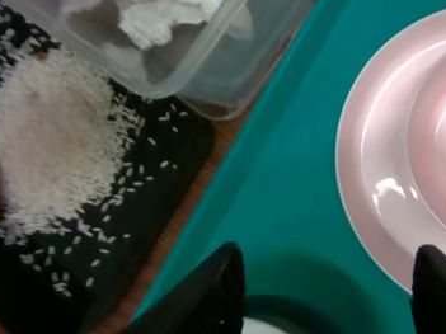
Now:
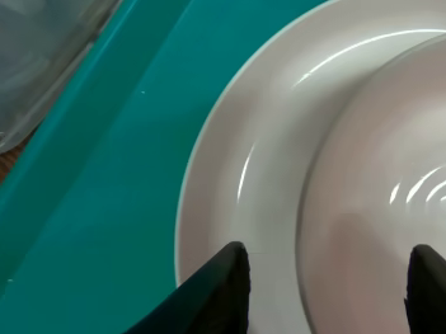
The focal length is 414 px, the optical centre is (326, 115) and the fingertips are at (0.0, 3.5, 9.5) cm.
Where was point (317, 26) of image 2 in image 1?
[408, 38]
